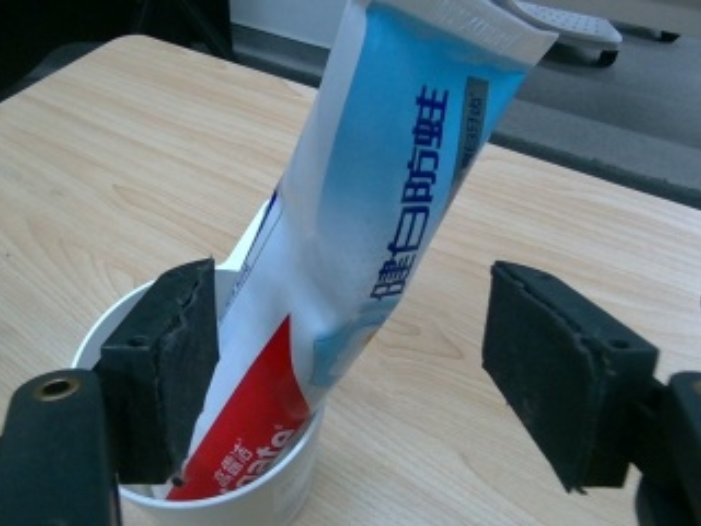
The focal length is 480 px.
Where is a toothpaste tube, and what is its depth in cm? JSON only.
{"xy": [432, 60], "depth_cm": 6.6}
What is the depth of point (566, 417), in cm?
7.3
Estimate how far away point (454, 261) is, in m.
0.290
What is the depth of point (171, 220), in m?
0.310
